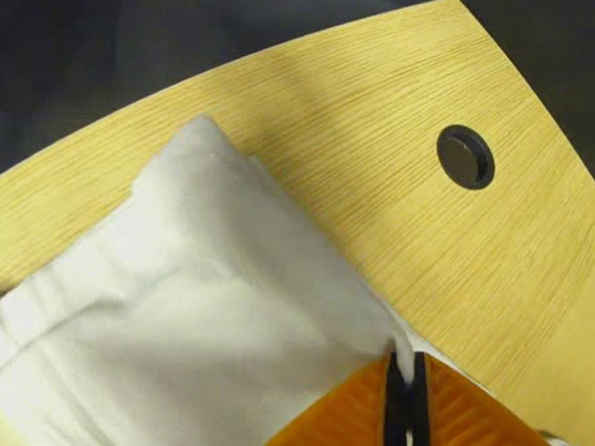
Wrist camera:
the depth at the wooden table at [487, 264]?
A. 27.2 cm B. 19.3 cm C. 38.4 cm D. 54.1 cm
A
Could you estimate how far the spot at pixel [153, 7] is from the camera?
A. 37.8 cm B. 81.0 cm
A
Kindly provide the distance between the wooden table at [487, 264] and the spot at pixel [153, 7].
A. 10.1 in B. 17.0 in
B
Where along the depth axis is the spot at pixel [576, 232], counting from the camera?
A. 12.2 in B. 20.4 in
A
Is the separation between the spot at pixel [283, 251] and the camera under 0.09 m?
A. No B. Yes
A
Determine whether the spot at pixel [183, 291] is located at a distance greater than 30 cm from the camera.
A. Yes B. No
B
